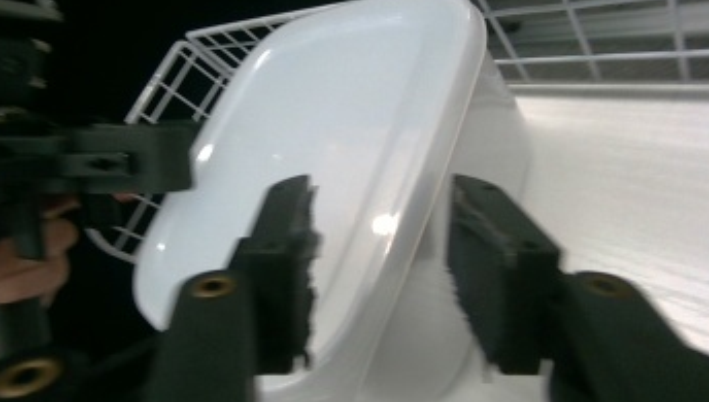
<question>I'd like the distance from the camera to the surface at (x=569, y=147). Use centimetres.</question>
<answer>~34.0 cm.</answer>
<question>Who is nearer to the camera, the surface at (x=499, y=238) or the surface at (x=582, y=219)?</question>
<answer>The surface at (x=499, y=238).</answer>
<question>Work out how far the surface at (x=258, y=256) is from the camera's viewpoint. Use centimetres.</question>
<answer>~7.9 cm.</answer>
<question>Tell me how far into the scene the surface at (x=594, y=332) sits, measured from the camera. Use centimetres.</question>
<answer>~6.6 cm.</answer>
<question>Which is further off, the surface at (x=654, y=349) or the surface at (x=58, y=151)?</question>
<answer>The surface at (x=58, y=151).</answer>
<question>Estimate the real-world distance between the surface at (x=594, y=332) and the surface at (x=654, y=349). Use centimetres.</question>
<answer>~0.7 cm.</answer>
